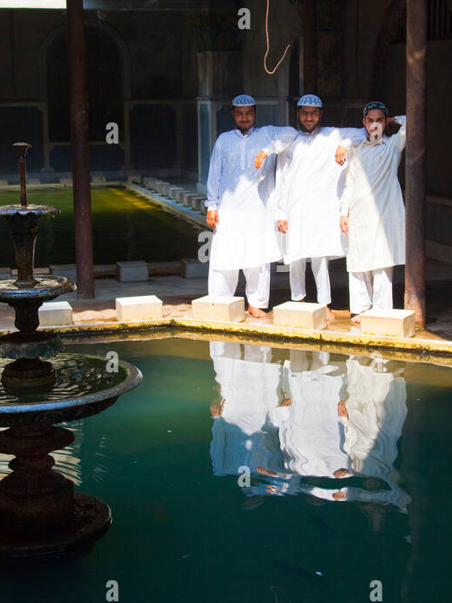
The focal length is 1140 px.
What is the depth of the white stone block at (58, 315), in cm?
896.9
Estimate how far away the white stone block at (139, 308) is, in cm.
917.2
